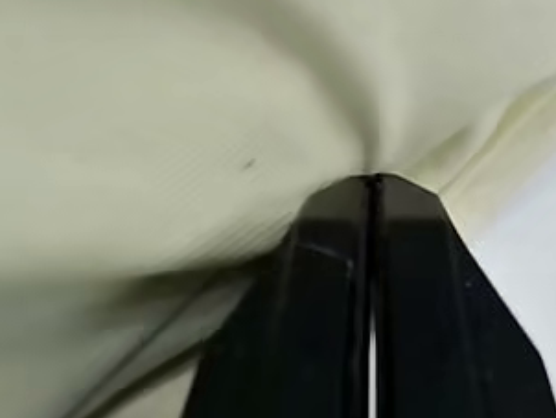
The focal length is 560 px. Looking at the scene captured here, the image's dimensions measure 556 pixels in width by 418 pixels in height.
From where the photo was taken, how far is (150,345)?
0.263 feet

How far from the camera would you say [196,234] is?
0.078m

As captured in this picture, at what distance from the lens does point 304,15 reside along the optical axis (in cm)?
8.5

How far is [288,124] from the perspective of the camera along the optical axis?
3.34 inches

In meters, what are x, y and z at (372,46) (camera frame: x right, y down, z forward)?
(0.016, -0.028, 0.092)

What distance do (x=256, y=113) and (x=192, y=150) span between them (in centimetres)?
1.1

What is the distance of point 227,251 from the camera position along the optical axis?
79 millimetres

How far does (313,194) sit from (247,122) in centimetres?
1.5

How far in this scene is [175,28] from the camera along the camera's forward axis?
0.265ft

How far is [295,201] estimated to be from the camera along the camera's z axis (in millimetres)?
82

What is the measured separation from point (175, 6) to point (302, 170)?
2.9cm

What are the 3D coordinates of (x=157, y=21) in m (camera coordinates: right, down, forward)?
(-0.017, -0.026, 0.080)

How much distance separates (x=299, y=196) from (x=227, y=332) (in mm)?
25

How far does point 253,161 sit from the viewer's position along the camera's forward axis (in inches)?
3.22

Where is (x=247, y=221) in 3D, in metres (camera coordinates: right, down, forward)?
(-0.004, 0.002, 0.079)

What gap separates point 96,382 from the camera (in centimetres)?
8.0

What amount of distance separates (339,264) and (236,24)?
0.129ft

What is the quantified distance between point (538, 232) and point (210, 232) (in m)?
0.066
